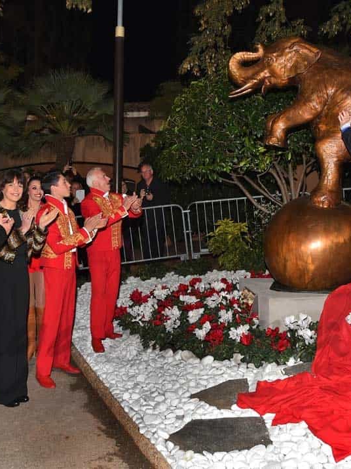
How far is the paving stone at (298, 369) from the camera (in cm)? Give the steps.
Edges: (284, 372), (311, 365)
Physical size: about 24.6 cm
Size in pixels = sqrt((311 - 284)^2 + (372 - 365)^2) = 28 px
Focal length: about 620 px
Distance from the camera = focal length * physical size / size in pixels = 620 * 24.6 / 28 = 544.7 cm
